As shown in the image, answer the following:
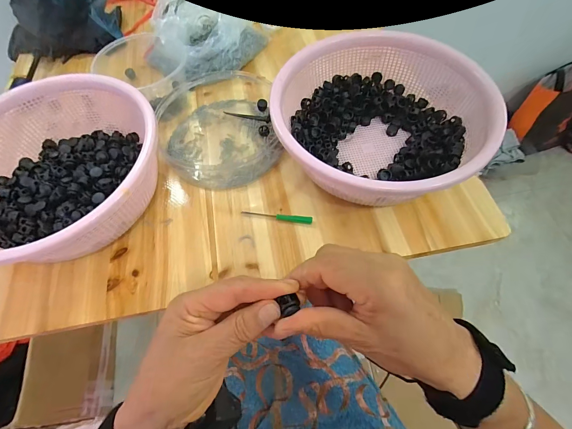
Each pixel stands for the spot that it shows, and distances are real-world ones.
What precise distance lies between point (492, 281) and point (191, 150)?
47.29 inches

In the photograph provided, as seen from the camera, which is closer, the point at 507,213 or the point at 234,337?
the point at 234,337

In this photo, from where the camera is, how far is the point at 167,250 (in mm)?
407

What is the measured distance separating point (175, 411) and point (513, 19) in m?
1.995

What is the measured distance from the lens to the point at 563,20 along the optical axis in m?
1.242

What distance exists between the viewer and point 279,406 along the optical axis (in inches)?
20.25

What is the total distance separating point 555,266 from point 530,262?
0.096 m

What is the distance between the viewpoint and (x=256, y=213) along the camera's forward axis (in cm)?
42.7

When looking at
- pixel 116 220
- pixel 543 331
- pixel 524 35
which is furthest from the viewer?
pixel 524 35

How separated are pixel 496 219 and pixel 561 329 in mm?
997

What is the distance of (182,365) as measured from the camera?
19.6cm

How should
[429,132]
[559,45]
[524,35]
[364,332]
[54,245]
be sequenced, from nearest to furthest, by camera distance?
[364,332] < [54,245] < [429,132] < [559,45] < [524,35]

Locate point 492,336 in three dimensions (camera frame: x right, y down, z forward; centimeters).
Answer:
(74.5, 44.0, 109.4)

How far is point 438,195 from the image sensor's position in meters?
0.416

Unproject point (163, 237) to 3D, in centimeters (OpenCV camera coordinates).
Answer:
(-16.9, 3.1, 41.8)

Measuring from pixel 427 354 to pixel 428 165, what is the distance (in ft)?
0.918

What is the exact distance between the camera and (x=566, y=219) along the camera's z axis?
122.2 centimetres

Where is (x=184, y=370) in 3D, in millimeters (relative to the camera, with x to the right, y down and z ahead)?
(-66, 101, 195)

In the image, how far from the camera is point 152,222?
0.430 meters

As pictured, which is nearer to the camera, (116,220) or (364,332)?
(364,332)

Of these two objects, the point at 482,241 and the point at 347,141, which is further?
the point at 347,141

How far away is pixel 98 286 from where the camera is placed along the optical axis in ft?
1.275

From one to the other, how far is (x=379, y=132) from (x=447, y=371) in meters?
0.376
